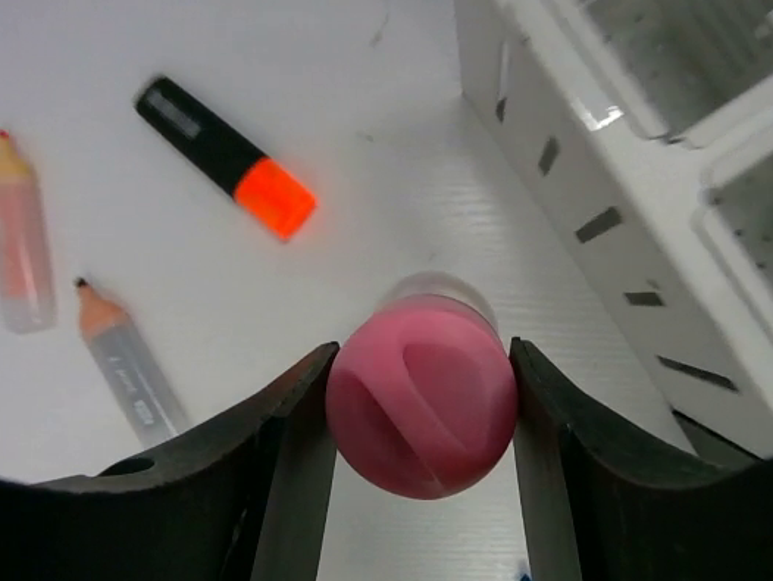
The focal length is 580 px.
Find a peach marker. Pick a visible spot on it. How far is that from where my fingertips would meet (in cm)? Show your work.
Where the fingertips would meet: pixel (426, 356), depth ≈ 14.9 cm
Peach marker: pixel (11, 184), depth ≈ 28.9 cm
Forward = object depth - fingertip depth = 28.9 - 14.9 = 14.0 cm
Right of the fingertips ≈ -21.4 cm
Down from the fingertips ≈ -6.8 cm
Distance = √(forward² + right² + down²) = √(14.0² + (-21.4)² + (-6.8)²) = 26.5 cm
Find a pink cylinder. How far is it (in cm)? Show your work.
Pixel: (422, 400)
Edges: (355, 468), (493, 330)
Size in the image = √((493 - 355)² + (468 - 330)²) = 195 px
Real size ≈ 4.3 cm
Distance = focal length × real size / size in the image = 580 × 4.3 / 195 = 12.8 cm
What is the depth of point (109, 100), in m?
0.299
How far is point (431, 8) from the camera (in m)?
0.296
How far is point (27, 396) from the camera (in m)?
0.294
